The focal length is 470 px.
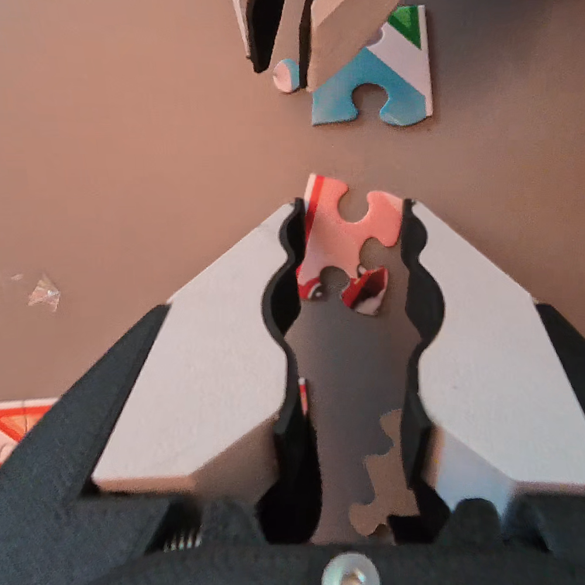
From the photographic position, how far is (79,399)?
8.1cm

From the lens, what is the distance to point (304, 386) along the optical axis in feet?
0.533

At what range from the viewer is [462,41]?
0.138m

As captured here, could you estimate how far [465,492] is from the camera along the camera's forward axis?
2.66 inches

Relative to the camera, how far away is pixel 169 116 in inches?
6.25

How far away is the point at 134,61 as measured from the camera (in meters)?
0.158

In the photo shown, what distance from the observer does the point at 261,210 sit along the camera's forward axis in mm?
158

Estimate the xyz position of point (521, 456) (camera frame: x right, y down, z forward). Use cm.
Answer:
(3.2, 2.3, 6.4)

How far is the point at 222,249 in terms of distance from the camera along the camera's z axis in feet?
0.531

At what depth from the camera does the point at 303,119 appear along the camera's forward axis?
151 mm
